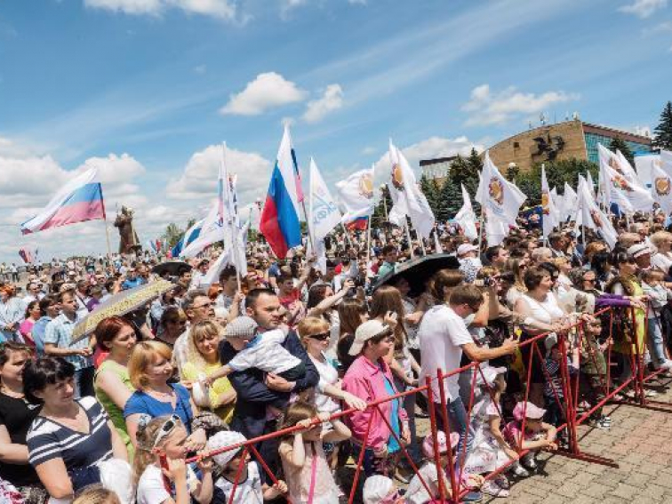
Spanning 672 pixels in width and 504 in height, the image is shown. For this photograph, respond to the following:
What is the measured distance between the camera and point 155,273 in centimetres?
1215

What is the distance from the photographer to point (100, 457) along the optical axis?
3.14 m

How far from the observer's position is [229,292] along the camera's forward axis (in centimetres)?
796

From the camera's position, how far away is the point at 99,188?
390 inches

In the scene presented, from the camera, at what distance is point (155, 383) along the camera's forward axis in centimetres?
345

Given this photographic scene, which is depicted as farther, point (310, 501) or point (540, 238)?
point (540, 238)

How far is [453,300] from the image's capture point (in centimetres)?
444

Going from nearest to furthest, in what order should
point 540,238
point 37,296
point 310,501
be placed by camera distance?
point 310,501 < point 37,296 < point 540,238

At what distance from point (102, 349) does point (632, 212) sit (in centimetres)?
1509

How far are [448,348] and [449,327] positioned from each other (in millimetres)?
217

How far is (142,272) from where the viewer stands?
42.9 feet

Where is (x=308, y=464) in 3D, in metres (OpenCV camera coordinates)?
(-0.19, 1.51, 3.66)

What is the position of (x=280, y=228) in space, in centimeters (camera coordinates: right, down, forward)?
(-85, -36, 797)

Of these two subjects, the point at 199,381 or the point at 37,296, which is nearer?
the point at 199,381

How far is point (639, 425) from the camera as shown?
5711 millimetres

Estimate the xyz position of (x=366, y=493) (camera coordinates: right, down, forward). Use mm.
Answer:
(234, 1840, 3929)

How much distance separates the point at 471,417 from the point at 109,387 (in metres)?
3.07

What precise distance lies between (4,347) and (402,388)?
3431 mm

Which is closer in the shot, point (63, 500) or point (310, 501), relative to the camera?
point (63, 500)

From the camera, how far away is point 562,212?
21247 mm

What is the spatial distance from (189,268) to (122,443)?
836 centimetres

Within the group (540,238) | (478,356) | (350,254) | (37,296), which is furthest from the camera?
(540,238)

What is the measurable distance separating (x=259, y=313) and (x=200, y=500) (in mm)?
1525
